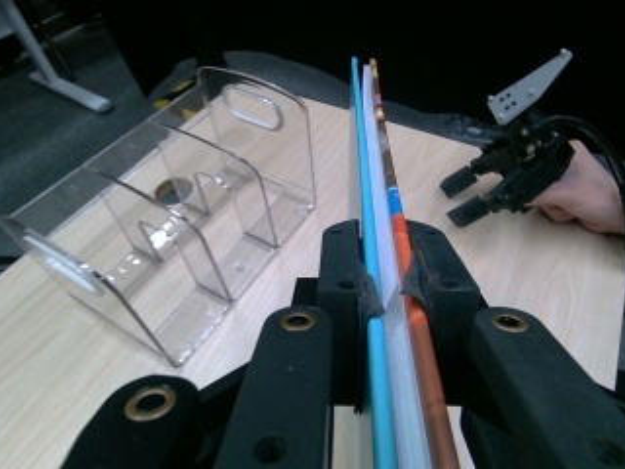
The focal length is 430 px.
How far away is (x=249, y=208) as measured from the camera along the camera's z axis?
1.469ft

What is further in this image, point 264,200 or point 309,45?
point 309,45

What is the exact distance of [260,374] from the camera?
6.0 centimetres

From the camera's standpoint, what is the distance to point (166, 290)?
0.46 meters

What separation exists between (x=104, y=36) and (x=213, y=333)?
2.46 metres

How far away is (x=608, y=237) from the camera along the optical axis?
448mm

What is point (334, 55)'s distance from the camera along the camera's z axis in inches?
59.73

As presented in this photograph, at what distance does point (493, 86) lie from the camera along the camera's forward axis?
128.2 centimetres

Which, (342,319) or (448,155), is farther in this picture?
(448,155)

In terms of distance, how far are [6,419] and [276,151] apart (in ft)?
1.15

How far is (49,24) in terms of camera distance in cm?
231.6

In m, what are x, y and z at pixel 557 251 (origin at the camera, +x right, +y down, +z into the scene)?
(0.267, 0.018, 0.442)

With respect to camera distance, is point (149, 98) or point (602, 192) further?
point (149, 98)

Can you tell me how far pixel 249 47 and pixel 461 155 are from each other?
138.5 centimetres

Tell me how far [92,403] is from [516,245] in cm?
44.4

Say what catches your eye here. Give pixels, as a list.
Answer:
- book (374, 147)
- clear organizer (174, 215)

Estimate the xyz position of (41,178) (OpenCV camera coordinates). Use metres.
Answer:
(-0.974, -0.202, 1.599)

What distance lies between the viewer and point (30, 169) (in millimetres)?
1643
